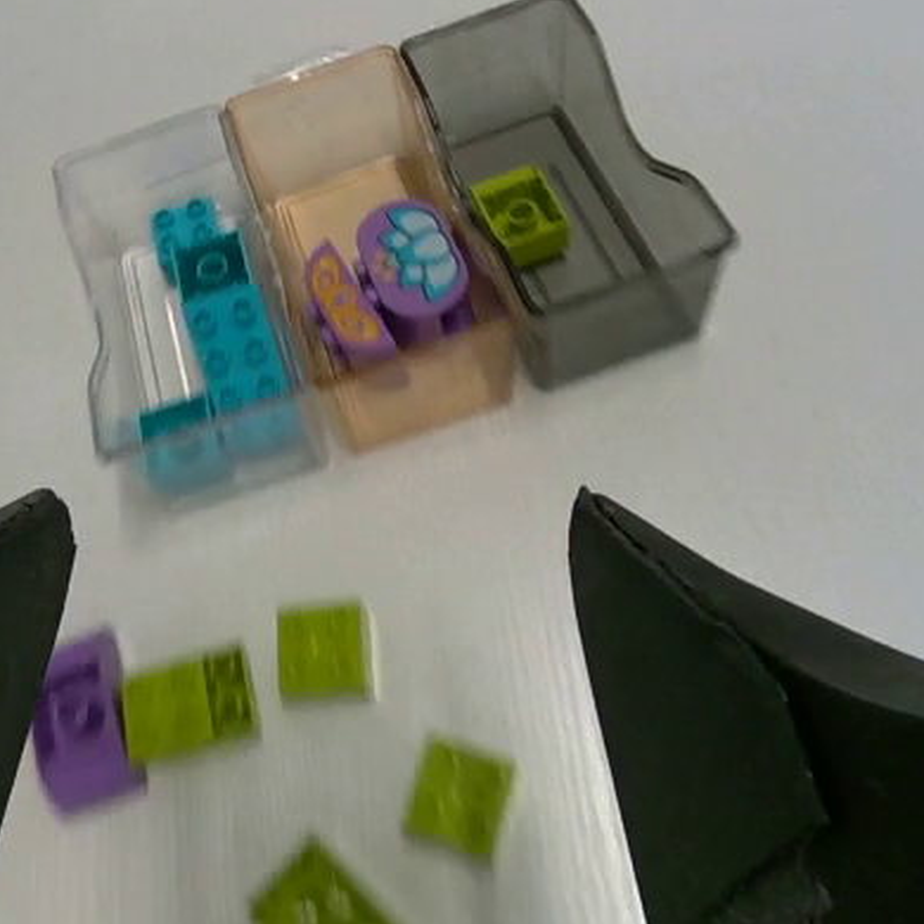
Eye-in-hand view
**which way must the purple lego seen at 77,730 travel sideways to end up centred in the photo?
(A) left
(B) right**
(B) right

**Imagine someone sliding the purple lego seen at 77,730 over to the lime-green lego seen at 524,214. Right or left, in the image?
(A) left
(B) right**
(B) right

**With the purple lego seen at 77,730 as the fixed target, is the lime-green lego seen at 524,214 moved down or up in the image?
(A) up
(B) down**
(B) down

